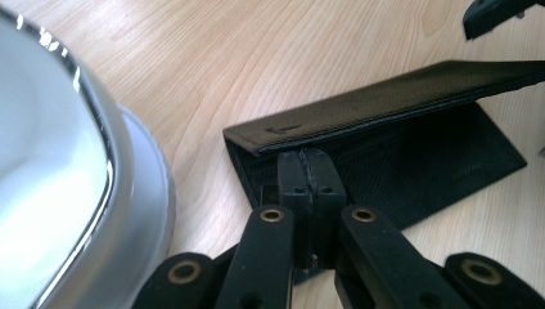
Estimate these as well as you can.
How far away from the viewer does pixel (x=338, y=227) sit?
7.7 cm
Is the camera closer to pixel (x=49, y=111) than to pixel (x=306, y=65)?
yes
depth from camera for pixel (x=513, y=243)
17.8 cm
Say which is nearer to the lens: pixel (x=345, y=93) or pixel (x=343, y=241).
pixel (x=343, y=241)
